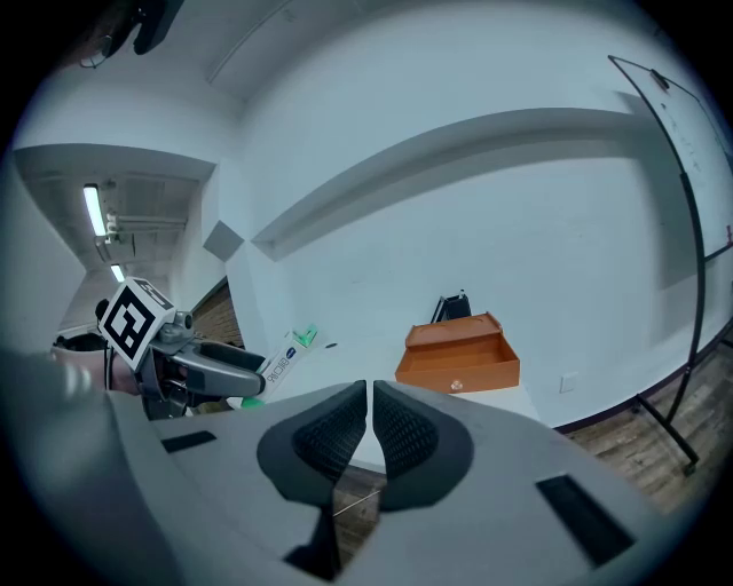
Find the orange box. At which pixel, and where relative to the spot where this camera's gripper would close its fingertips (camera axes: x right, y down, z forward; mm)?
[458,355], offset (263, 116, 334)

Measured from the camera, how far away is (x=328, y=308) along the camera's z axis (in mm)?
1028

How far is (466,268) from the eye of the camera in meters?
0.68

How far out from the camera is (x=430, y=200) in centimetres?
70.2

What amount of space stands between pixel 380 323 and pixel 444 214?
606 millimetres

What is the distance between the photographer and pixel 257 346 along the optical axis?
1.15 metres

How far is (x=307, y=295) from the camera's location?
108.6 cm

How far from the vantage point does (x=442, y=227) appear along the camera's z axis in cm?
69.9

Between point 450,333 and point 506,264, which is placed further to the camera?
point 506,264

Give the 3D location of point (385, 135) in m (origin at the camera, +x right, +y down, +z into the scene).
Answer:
(0.076, -0.684, 0.585)

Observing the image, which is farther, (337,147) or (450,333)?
(337,147)

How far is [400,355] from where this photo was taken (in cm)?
59.4

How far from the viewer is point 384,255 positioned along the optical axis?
83.1 centimetres

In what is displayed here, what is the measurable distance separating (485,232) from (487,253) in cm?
8.8

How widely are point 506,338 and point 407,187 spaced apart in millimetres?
832

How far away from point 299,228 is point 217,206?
636 millimetres

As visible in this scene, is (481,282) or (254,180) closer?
(481,282)

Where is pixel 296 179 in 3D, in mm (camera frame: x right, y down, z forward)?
(-394, -641, 812)
